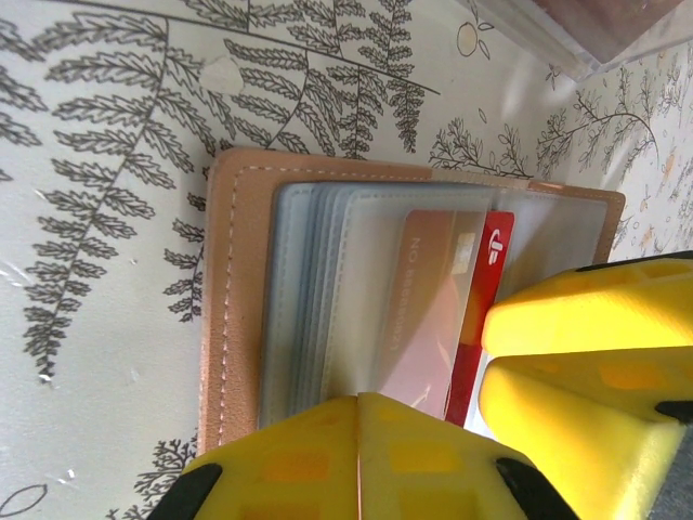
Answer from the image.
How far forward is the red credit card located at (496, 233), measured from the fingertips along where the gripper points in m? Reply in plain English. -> The remaining forward travel before the fingers are even with the red credit card located at (496, 233) is 0.042 metres.
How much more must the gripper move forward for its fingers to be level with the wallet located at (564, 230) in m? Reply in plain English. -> The axial distance from the jaws to the wallet located at (564, 230) is 0.072 metres.
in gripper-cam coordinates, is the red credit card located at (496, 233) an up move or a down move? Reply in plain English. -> Going by the hand-eye camera, the hand must shift toward the red credit card located at (496, 233) up.
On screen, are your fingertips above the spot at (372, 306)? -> No.
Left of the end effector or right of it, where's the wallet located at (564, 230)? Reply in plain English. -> Horizontally, the wallet located at (564, 230) is offset from the gripper to the right.
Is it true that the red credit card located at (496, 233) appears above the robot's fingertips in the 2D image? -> Yes.
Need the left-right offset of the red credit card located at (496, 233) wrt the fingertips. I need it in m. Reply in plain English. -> Lining my fingers up with the red credit card located at (496, 233) takes a sideways move of 0.039 metres right.
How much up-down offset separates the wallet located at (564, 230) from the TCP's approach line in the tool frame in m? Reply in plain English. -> Seen from the wrist camera, the wallet located at (564, 230) sits off the gripper axis vertically, at 0.015 metres up.
